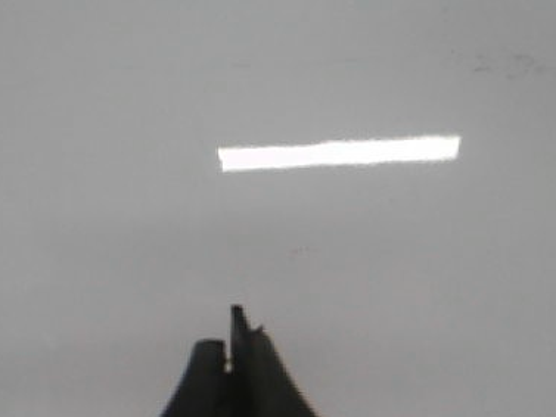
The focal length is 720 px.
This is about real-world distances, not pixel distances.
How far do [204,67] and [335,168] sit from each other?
0.284 feet

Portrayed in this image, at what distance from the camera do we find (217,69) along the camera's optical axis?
0.38m

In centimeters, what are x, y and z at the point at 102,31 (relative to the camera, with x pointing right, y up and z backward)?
(-9.3, 9.4, -38.0)

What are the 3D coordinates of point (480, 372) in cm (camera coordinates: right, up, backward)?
(9.7, -7.9, -36.4)

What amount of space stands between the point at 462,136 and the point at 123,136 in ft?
0.57

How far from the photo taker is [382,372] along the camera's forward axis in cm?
36.4

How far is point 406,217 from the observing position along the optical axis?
37.1 centimetres

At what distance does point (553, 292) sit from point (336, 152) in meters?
0.12

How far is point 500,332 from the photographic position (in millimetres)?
366

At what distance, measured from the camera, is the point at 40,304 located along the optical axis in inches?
14.77

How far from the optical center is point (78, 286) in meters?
0.38

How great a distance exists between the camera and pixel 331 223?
371mm

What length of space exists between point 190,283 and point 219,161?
6.5cm

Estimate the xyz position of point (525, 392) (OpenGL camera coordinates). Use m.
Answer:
(0.118, -0.088, -0.363)

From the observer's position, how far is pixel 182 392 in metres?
0.09

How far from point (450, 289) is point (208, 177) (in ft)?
0.44

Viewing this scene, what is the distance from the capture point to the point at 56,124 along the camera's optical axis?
0.38 m

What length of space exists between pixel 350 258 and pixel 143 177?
4.50 inches
